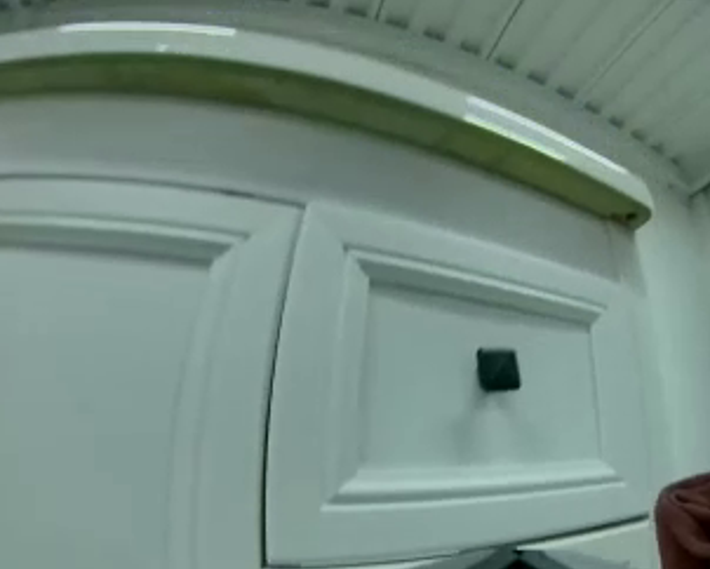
- hey which is further back, the spot at (271,271) or the spot at (654,191)
Answer in a sentence.
- My answer is the spot at (654,191).
- Camera distance of the spot at (577,83)? Answer in a sentence.
- Its depth is about 1.962 m.
- Estimate how far the spot at (271,271) lies from the spot at (577,83) in the physical scene. Tell me briefly.
- roughly 2.598 m
- Compute the depth of the spot at (276,236) in camera coordinates. Tell me briefly.
- Approximately 0.259 m.
- depth of the spot at (591,243)
Tell me briefly.
- Somewhere near 0.312 m.
- hey which is further back, the spot at (313,426) or the spot at (668,241)
Answer in a sentence.
- My answer is the spot at (668,241).
- The spot at (668,241) is how far from the spot at (313,426)? Answer in a sentence.
- My estimate is 2.582 m.
